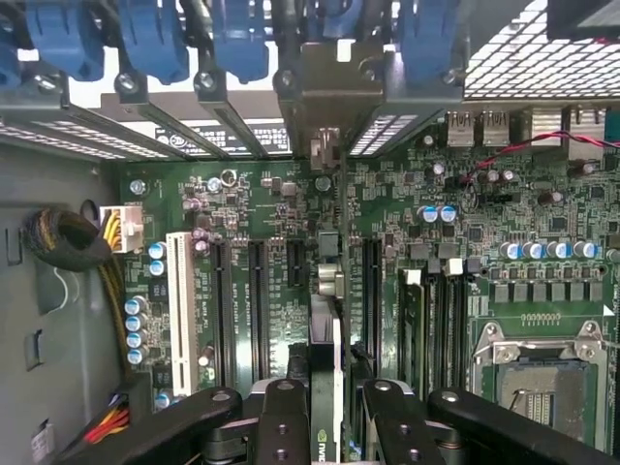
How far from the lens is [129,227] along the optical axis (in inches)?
7.41

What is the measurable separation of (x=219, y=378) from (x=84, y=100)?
0.16 m

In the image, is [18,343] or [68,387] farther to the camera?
[68,387]

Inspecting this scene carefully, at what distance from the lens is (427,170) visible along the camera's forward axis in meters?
0.20

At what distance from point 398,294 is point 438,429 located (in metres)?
0.12

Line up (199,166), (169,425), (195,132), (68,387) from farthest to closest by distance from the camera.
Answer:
(199,166), (68,387), (195,132), (169,425)

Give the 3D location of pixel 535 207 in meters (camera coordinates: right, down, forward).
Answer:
(0.124, -0.016, 0.207)

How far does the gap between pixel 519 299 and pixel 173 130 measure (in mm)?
190

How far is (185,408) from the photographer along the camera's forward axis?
9.2 centimetres

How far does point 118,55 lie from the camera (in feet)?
0.30

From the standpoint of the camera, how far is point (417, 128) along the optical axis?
131 mm

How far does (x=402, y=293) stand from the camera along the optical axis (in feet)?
0.69

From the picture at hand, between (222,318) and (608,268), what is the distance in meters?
0.22

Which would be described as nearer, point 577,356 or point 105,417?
point 105,417

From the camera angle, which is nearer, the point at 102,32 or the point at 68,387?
the point at 102,32

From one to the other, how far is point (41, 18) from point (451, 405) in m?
0.13

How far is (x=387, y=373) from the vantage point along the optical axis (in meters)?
0.21

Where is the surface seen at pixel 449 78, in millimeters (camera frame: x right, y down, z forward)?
(35, -40, 95)

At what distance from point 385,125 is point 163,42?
7.1 cm

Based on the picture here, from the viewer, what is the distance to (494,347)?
207 mm

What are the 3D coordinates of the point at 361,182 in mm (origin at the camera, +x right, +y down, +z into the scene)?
(28, -29, 206)

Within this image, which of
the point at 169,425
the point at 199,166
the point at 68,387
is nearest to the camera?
the point at 169,425

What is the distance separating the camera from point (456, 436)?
0.09m
